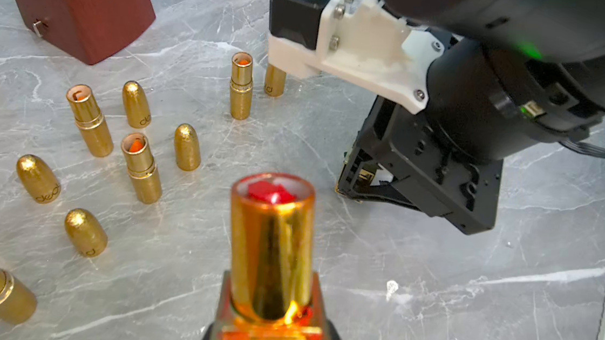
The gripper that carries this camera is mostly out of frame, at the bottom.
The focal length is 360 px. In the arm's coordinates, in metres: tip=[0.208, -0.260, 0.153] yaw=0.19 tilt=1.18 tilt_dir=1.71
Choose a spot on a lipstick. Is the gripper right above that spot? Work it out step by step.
Lipstick: at (272, 254)
Going straight down, the gripper lands at: (272, 338)
Error right in the image: about -0.005 m
Error up in the image: about 0.004 m
Image right, in the arm's axes = (cos(yaw), sin(yaw)) = (cos(0.19), sin(0.19)) = (0.982, 0.189)
Image up, in the arm's axes = (-sin(yaw), cos(yaw)) = (-0.189, 0.982)
Move = error right * image right + error up * image up = -0.005 * (0.982, 0.189) + 0.004 * (-0.189, 0.982) = (-0.006, 0.003) m
Goal = tip + move = (0.208, -0.260) + (-0.006, 0.003) = (0.202, -0.257) m
Length of the move = sqrt((-0.006)^2 + 0.003^2) = 0.007 m
Lined up (within 0.02 m)? 0.007 < 0.02, so yes
